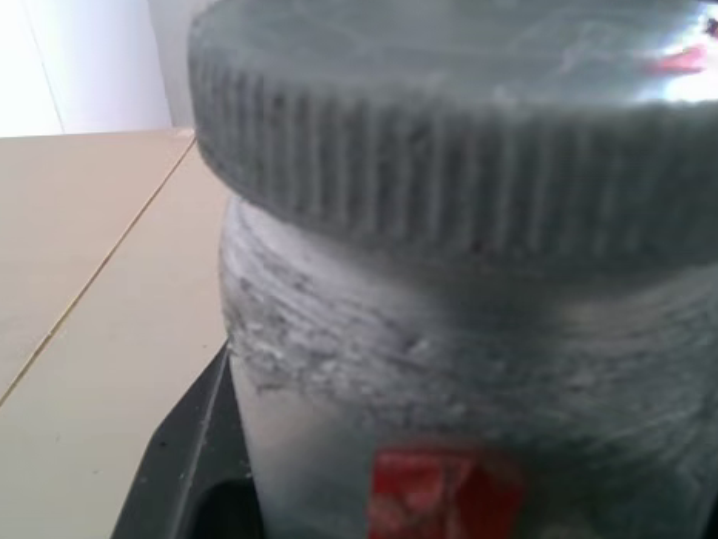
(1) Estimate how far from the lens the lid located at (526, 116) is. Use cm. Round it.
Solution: 4 cm
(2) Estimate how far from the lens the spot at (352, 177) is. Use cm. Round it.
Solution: 5 cm
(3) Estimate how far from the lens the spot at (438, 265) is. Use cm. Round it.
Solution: 5 cm
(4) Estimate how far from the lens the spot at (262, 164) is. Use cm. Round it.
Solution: 5 cm
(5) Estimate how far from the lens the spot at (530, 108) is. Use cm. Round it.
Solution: 4 cm
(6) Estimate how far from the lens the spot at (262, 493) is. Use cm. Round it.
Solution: 6 cm
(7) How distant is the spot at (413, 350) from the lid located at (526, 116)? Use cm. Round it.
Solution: 2 cm
